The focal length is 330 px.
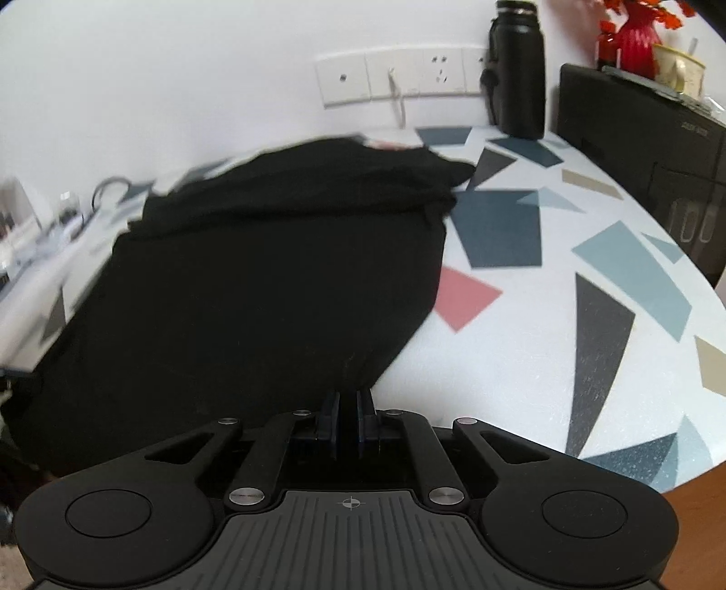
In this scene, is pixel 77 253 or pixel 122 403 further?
pixel 77 253

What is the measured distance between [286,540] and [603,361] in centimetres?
22.0

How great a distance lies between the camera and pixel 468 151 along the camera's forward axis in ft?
1.423

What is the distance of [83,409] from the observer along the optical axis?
0.647ft

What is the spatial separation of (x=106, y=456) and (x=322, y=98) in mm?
620

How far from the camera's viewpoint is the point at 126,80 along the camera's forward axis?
1.548 feet

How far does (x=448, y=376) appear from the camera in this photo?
7.55 inches

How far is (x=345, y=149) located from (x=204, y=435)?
47.4cm

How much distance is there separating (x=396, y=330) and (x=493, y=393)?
0.076 metres

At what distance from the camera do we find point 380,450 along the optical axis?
8.7cm

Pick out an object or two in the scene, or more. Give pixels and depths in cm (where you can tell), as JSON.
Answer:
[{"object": "black bottle", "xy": [520, 68], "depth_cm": 37.7}, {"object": "dark cabinet", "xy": [645, 150]}]

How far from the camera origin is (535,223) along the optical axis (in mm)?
285

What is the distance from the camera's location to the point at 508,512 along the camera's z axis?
47 millimetres

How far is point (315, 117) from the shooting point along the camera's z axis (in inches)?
22.05

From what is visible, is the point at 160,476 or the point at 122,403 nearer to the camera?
the point at 160,476

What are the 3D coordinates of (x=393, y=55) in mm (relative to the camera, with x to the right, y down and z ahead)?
(85, -449, 464)

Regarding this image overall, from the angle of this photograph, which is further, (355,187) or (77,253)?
(77,253)

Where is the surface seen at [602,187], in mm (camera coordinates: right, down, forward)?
(335, -162, 324)
